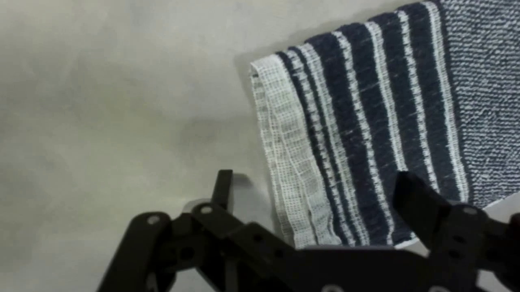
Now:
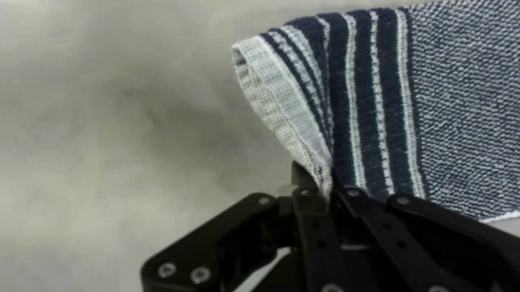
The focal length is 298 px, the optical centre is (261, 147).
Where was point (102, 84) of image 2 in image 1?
out of view
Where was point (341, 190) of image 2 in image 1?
on the gripper
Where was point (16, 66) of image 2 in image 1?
out of view
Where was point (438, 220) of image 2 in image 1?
on the gripper
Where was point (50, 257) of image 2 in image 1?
out of view
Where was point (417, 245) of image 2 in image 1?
on the gripper
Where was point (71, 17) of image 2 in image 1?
out of view
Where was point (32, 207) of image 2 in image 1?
out of view
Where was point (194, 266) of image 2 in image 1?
on the gripper
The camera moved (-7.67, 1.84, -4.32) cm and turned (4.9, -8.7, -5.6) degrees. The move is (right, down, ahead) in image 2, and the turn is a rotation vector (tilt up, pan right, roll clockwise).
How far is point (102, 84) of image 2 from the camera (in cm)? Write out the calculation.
In image 1: out of view, so can't triangulate
Depth by eye ≈ 18.6 cm
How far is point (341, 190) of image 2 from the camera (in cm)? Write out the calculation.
In image 1: it moves with the camera, so can't triangulate
Depth by eye ≈ 13.2 cm
